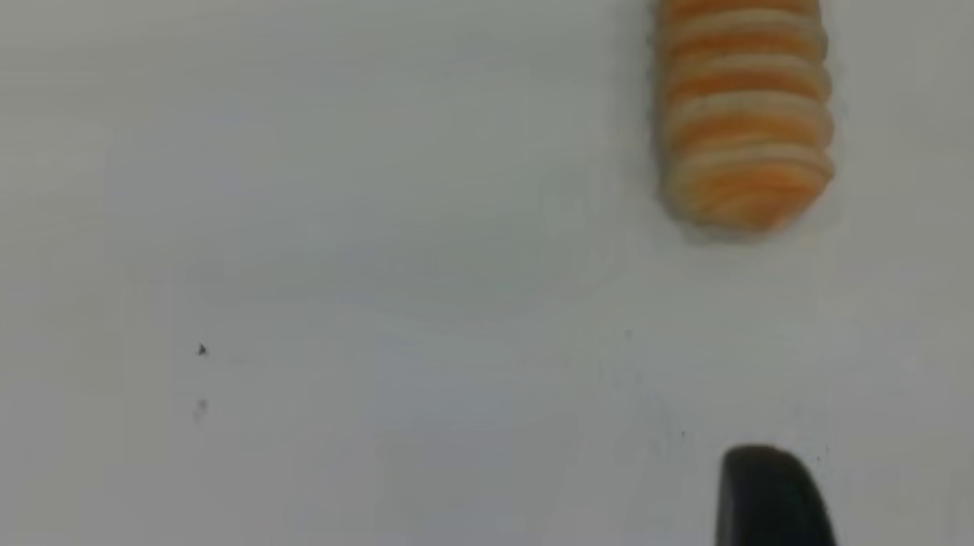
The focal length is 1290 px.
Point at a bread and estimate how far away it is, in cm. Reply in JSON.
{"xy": [744, 85], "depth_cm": 47.5}
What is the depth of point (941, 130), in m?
0.512
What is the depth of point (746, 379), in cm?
46.8
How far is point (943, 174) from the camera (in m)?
0.504
